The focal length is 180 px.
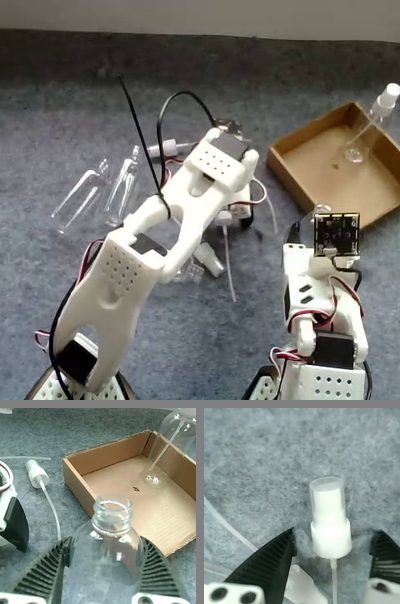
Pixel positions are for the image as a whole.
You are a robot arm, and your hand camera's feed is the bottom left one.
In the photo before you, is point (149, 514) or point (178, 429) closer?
point (178, 429)

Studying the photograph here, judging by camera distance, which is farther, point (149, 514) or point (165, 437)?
point (149, 514)

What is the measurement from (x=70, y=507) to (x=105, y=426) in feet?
0.670

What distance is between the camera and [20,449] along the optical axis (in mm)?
291

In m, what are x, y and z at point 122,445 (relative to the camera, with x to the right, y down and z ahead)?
(0.035, -0.090, 0.272)

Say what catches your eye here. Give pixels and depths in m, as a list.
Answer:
- open-necked bottle [112,522]: 0.098 m

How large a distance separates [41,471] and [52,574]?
6.85 inches

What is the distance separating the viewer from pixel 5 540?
7.43 inches

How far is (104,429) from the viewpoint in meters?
0.351

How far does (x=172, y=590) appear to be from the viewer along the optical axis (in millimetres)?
80

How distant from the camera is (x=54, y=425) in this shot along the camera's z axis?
34.1 centimetres

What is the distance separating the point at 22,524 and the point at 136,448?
0.218 meters

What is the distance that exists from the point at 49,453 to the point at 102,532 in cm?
23.2

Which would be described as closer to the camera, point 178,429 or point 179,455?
point 178,429

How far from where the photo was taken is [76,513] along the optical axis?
0.758 ft

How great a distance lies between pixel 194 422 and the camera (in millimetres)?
207

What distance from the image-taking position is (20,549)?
7.03 inches

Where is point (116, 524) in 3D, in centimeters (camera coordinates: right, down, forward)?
(1.0, 1.0, 9.8)
